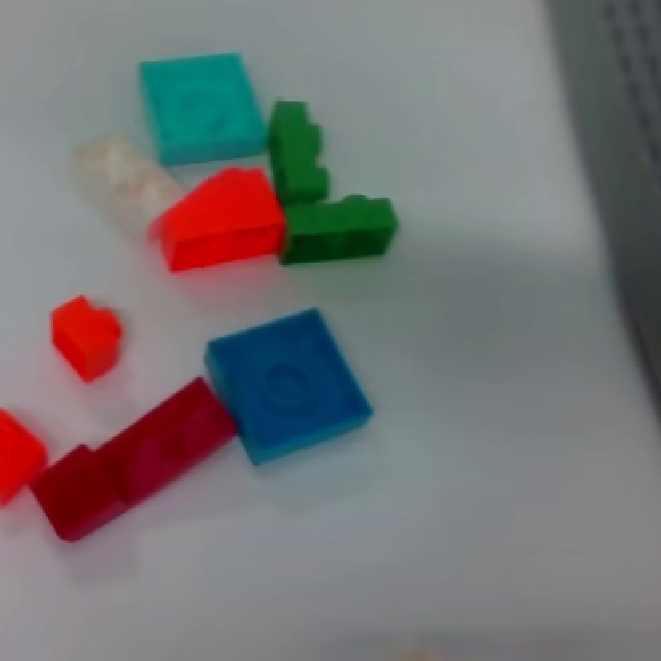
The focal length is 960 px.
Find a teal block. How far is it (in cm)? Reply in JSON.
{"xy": [201, 106], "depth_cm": 28.1}
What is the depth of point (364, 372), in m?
0.26
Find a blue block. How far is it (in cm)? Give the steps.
Location: (288, 382)
Edge pixels: (264, 325), (311, 445)
Apparent span = √((311 - 264)² + (445 - 325)²) = 129 px
Real span ≈ 3.3 cm
Distance from the camera = focal length · real span / apparent span = 960 · 3.3 / 129 = 24.6 cm
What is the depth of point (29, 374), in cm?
24.3
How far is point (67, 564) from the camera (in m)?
0.22
